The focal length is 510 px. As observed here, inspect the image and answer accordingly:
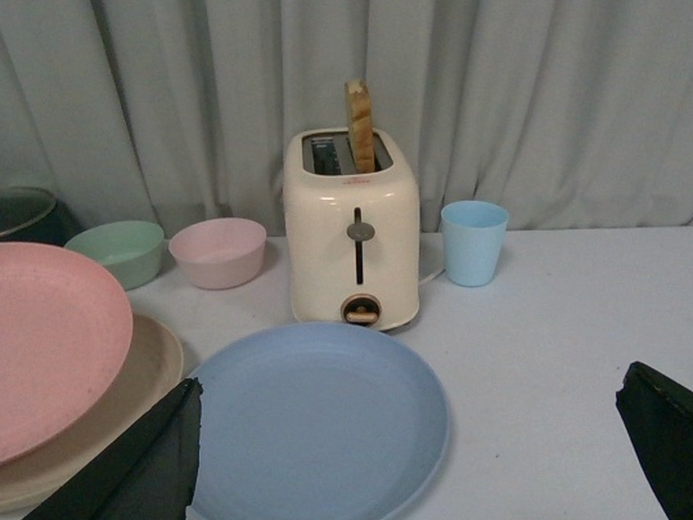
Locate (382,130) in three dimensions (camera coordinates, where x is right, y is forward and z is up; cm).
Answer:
(4.3, 61.6, 15.5)

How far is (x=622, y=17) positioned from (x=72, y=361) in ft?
2.169

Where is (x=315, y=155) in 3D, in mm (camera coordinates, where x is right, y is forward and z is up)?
(-34, 562, 115)

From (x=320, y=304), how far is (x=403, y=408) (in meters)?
0.129

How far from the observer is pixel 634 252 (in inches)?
26.37

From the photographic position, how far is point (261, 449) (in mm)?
402

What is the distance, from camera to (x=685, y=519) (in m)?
0.081

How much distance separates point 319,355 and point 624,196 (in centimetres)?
48.5

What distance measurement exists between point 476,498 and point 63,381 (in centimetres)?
34.1

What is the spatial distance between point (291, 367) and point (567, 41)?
472 millimetres

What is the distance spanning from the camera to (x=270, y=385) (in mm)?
464

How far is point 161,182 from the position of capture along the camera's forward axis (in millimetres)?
676

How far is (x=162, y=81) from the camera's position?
60.6cm

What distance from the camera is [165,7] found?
54.6cm

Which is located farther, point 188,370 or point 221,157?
point 221,157

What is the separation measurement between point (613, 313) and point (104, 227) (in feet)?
2.080

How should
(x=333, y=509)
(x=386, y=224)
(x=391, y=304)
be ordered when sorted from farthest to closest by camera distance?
(x=391, y=304) → (x=386, y=224) → (x=333, y=509)

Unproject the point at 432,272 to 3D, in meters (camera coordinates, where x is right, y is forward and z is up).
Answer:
(0.106, 0.633, -0.015)

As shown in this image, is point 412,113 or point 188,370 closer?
point 188,370

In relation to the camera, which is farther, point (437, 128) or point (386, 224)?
point (437, 128)

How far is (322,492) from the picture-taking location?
369mm

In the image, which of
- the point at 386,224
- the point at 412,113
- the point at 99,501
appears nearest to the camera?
the point at 99,501

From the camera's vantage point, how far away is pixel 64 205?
26.97 inches
